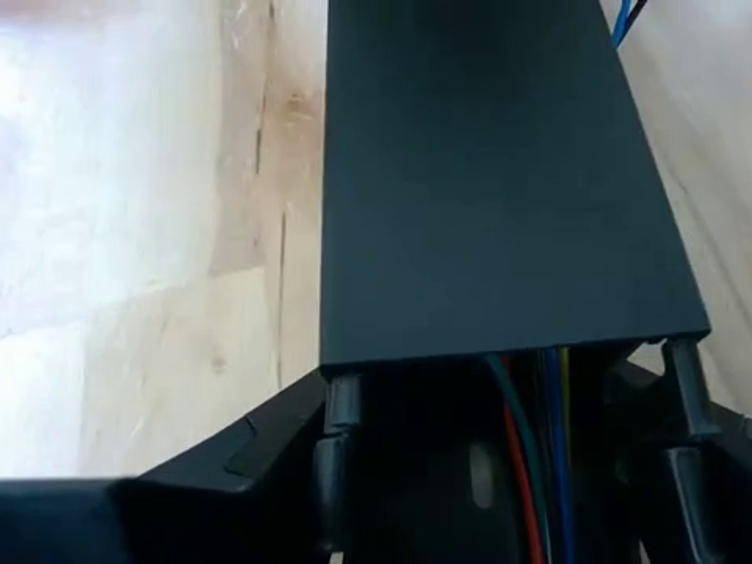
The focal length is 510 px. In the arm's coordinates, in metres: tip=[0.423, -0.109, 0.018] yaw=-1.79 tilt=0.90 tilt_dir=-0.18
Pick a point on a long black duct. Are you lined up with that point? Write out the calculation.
Long black duct: pixel (492, 187)
Going straight down, the gripper lands at: (479, 375)
Error right in the image ~ 0.002 m
Error up in the image ~ 0.016 m
Image right, in the arm's axes = (cos(yaw), sin(yaw)) = (cos(-1.79), sin(-1.79)) = (-0.217, -0.976)
Image up, in the arm's axes = (-sin(yaw), cos(yaw)) = (0.976, -0.217)
Move = error right * image right + error up * image up = 0.002 * (-0.217, -0.976) + 0.016 * (0.976, -0.217) = (0.015, -0.005) m
Target = tip + move = (0.423, -0.109) + (0.015, -0.005) = (0.438, -0.114) m
Distance to move = sqrt(0.015**2 + (-0.005)**2) = 0.016 m
Lined up (within 0.02 m)? 0.016 < 0.02, so yes
